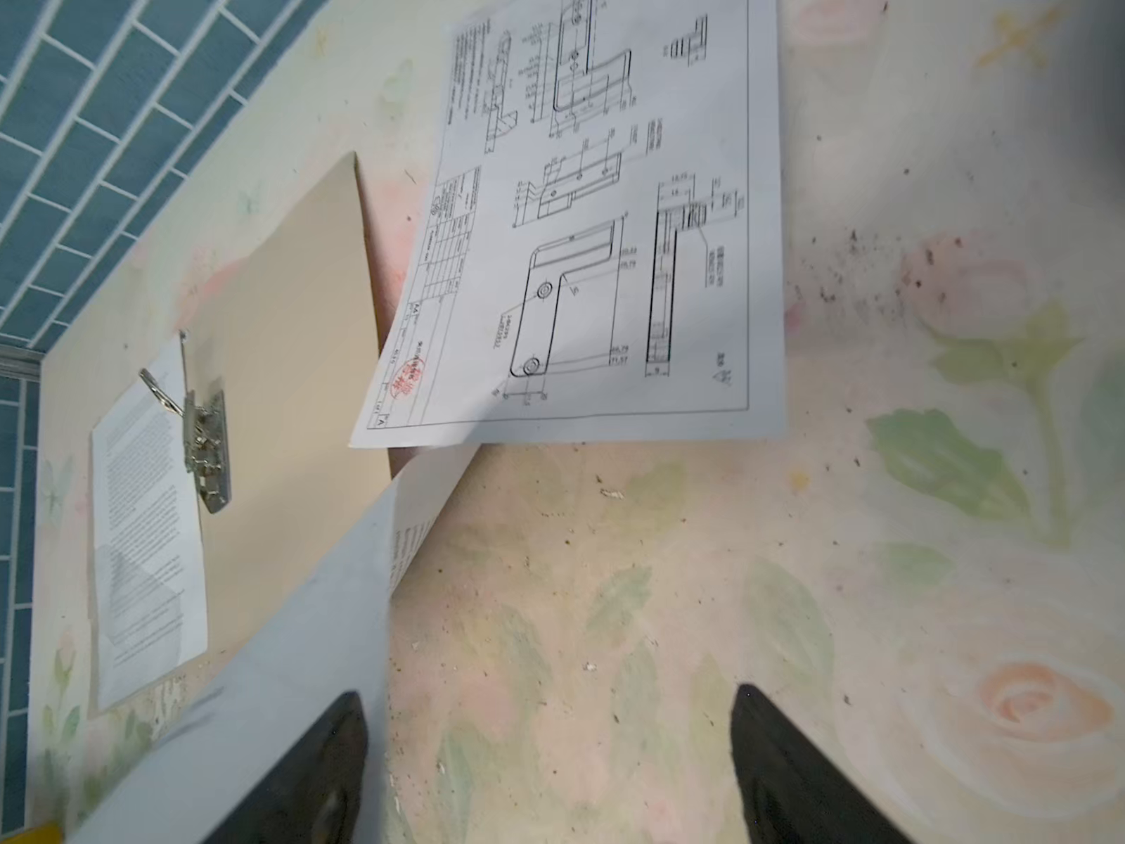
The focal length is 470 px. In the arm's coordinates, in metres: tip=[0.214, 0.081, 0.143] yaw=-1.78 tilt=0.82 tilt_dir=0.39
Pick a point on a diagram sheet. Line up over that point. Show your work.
Diagram sheet: at (588, 318)
Going straight down, the gripper lands at: (693, 609)
Error right in the image ≈ -0.044 m
Error up in the image ≈ 0.136 m
Image right, in the arm's axes = (cos(yaw), sin(yaw)) = (cos(-1.78), sin(-1.78)) = (-0.208, -0.978)
Image up, in the arm's axes = (-sin(yaw), cos(yaw)) = (0.978, -0.208)
Move = error right · image right + error up · image up = -0.044 · (-0.208, -0.978) + 0.136 · (0.978, -0.208) = (0.142, 0.015) m
Target = tip + move = (0.214, 0.081) + (0.142, 0.015) = (0.356, 0.096) m
Distance to move = √(0.142² + 0.015²) = 0.143 m
Lined up to begin with (within 0.02 m)? 0.143 ≥ 0.02, so no
